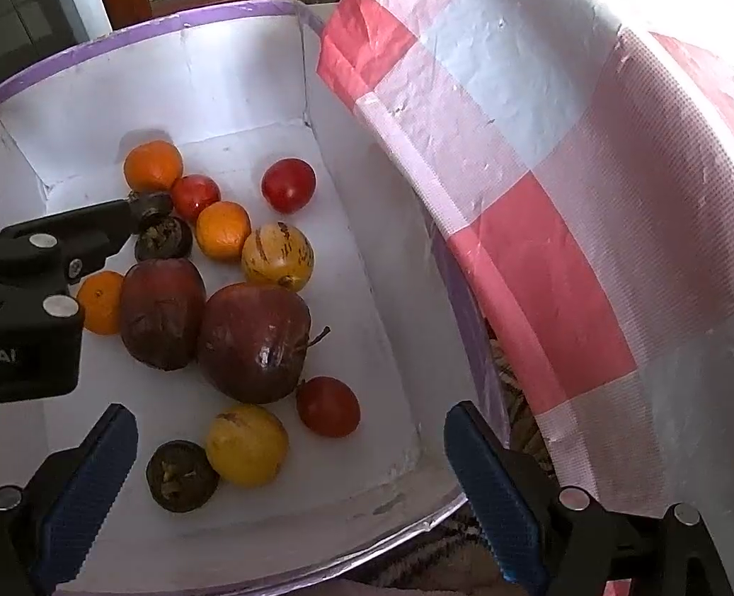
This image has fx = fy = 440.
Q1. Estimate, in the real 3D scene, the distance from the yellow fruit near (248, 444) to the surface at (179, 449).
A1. Approximately 1.7 inches

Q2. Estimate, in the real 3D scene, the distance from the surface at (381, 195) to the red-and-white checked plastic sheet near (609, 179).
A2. Approximately 5.9 inches

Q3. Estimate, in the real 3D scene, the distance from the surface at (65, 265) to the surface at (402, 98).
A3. Approximately 4.3 inches

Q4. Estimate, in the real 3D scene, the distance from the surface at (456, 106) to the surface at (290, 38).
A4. Approximately 8.1 inches

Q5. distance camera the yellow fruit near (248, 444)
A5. Approximately 8.3 inches

